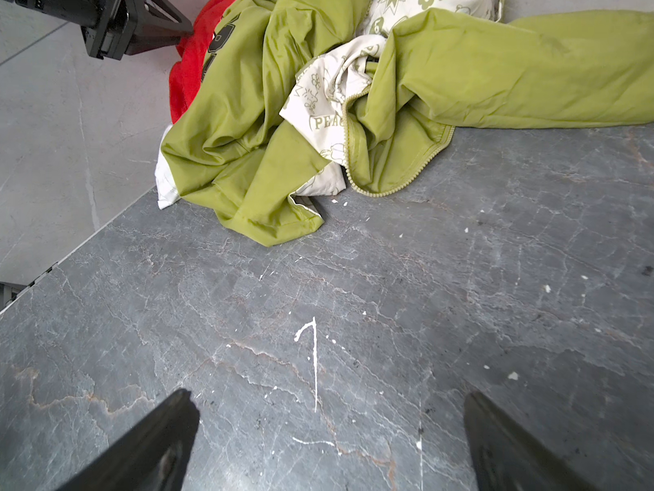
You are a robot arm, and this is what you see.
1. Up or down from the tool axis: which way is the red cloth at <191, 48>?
In the gripper frame, the vertical direction toward the red cloth at <191, 48> is up.
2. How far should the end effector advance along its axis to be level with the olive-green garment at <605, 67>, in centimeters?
Roughly 19.7 centimeters.
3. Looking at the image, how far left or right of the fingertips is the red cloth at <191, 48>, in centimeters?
From here, 16.9 centimeters to the left.
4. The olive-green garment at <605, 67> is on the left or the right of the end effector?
Confirmed: right.
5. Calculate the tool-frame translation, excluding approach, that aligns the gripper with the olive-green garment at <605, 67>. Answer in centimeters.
You'd move 22.9 centimeters to the right and 10.7 centimeters up.
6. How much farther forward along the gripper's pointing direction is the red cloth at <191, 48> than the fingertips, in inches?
About 13.9 inches along the axis.
